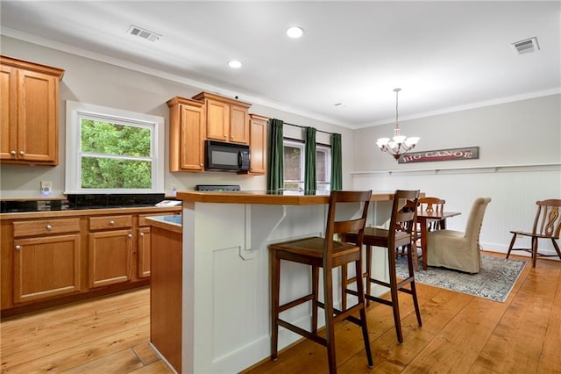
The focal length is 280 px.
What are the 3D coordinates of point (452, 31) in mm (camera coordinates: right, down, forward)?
(1700, -1535, 2807)

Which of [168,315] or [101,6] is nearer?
[168,315]

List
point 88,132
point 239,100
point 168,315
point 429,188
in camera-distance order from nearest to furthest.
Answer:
point 168,315 → point 88,132 → point 239,100 → point 429,188

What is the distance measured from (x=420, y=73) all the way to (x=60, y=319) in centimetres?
482

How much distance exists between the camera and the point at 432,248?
395cm

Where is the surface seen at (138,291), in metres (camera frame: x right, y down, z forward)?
(-1.54, 1.14, 3.09)

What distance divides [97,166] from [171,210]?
3.52 ft

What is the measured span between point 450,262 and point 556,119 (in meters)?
3.01

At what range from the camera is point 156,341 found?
6.24ft

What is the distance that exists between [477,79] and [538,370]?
3732 mm

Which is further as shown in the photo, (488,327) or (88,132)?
(88,132)

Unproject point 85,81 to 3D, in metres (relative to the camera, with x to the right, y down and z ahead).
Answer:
(-2.22, -1.20, 3.24)

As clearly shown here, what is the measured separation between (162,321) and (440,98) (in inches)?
207

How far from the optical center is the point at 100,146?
3439 millimetres

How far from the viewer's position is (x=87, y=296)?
284cm

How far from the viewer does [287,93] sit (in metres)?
4.71

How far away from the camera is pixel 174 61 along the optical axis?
352 centimetres

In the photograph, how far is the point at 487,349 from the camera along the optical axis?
1.93 m

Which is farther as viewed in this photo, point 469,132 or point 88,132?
point 469,132

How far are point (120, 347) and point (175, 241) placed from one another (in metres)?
0.99

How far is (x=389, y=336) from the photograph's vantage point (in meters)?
2.10

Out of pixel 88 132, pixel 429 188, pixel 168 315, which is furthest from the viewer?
pixel 429 188

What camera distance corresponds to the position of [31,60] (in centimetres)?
293
